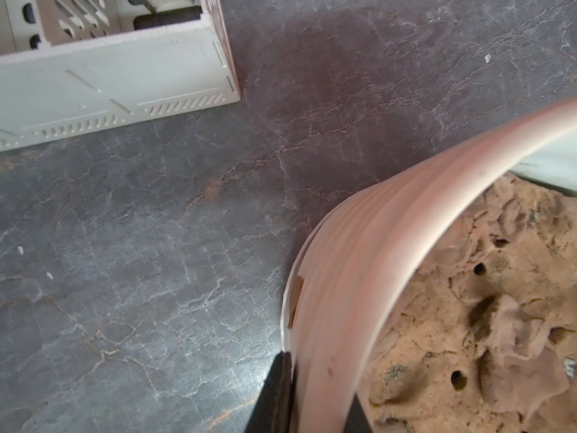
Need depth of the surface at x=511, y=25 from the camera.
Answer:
About 23.2 centimetres from the camera.
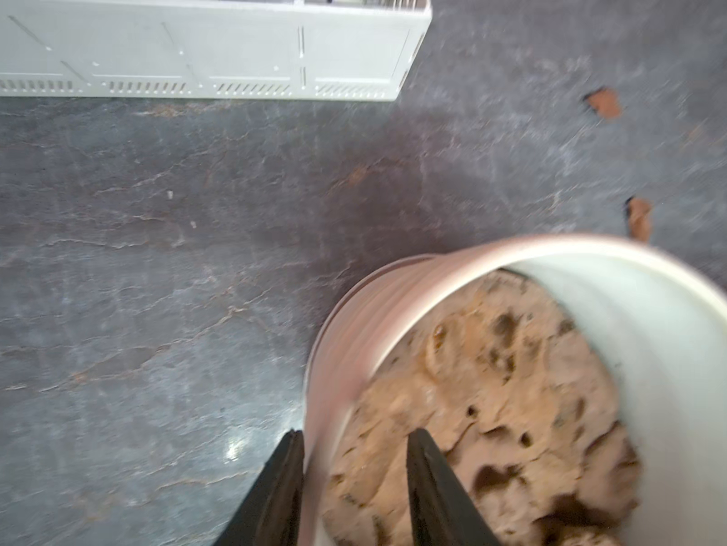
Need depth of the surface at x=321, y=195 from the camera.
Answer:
About 26.7 centimetres from the camera.
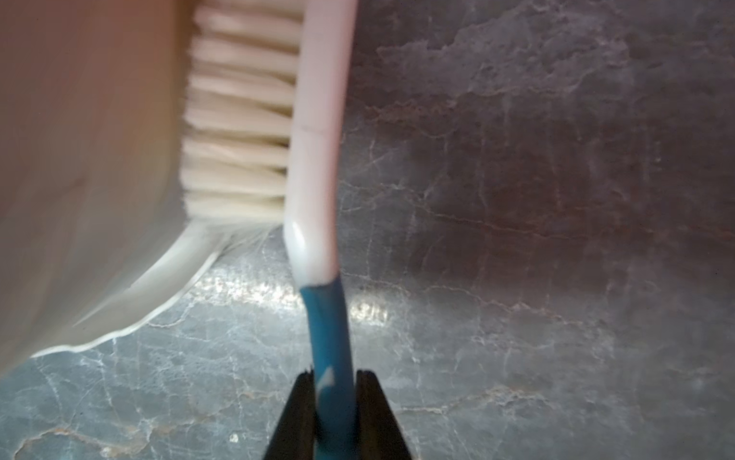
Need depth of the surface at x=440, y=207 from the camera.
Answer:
About 14.3 centimetres from the camera.
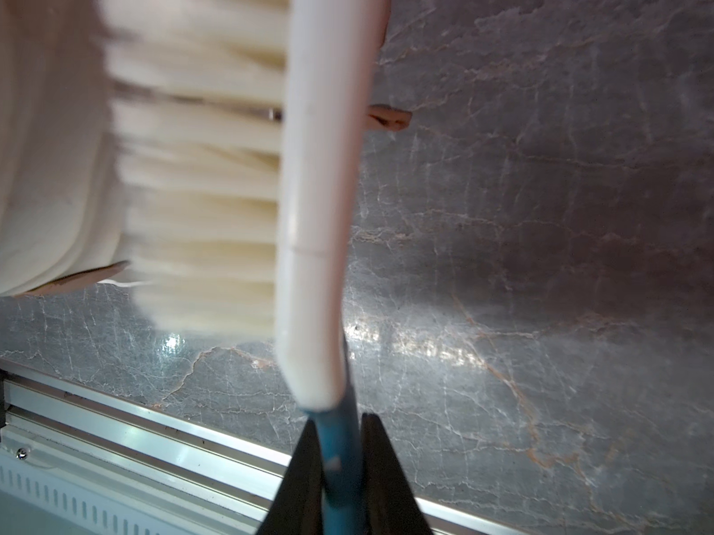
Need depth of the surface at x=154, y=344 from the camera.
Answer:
About 21.6 centimetres from the camera.
